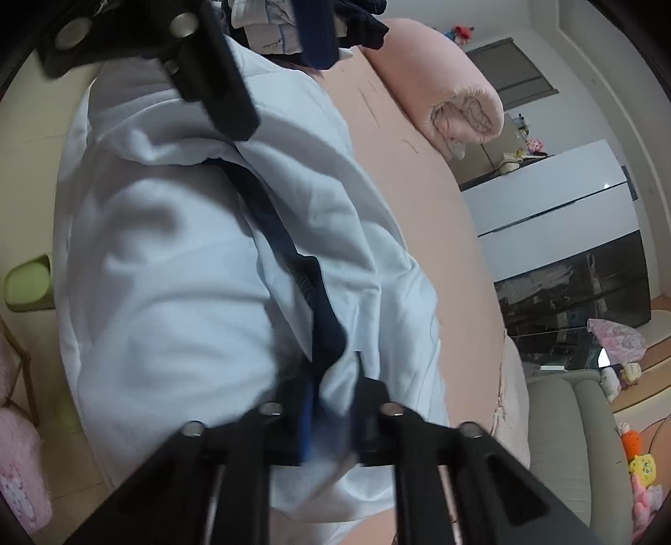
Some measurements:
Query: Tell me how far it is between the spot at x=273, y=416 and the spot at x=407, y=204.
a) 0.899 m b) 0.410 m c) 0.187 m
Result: b) 0.410 m
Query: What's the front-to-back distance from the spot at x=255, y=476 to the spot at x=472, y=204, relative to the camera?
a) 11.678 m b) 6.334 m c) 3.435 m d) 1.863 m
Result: d) 1.863 m
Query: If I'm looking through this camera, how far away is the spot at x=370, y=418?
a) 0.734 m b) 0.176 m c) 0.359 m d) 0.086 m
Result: d) 0.086 m
